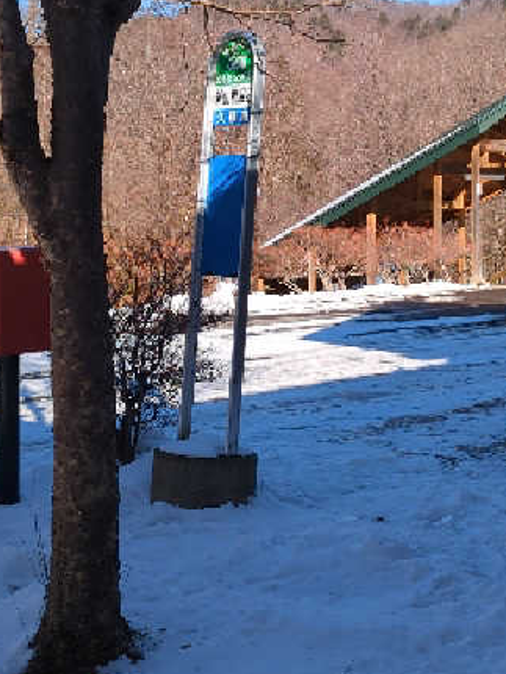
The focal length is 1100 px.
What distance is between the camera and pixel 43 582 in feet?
17.0

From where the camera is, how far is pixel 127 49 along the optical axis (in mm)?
28881

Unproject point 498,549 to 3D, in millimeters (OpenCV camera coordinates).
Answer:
(1190, 1010, 5465)

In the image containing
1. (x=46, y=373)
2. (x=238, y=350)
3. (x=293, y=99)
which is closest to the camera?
(x=238, y=350)

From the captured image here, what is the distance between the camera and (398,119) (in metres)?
36.3

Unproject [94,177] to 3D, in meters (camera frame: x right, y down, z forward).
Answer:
(-0.59, -0.60, 4.09)

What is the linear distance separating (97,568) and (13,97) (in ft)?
6.01

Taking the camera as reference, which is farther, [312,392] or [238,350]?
[312,392]

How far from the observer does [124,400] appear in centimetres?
747

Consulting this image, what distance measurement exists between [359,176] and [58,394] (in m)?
31.1

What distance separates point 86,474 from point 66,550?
30 centimetres

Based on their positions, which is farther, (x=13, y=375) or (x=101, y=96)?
(x=13, y=375)

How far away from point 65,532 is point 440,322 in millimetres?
12213

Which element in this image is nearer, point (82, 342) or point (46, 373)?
point (82, 342)

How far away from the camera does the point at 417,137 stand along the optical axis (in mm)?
35759

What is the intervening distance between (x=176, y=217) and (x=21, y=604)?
67.8 feet

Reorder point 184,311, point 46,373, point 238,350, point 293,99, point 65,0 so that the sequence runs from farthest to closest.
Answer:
point 293,99 > point 46,373 > point 184,311 > point 238,350 > point 65,0

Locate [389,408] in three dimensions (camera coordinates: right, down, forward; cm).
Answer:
(115, 59, 943)

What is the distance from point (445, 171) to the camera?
25.0 m

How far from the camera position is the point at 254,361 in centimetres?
1225

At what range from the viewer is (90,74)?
410 cm

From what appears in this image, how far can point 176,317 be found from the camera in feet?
25.8

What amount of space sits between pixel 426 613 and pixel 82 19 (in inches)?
109
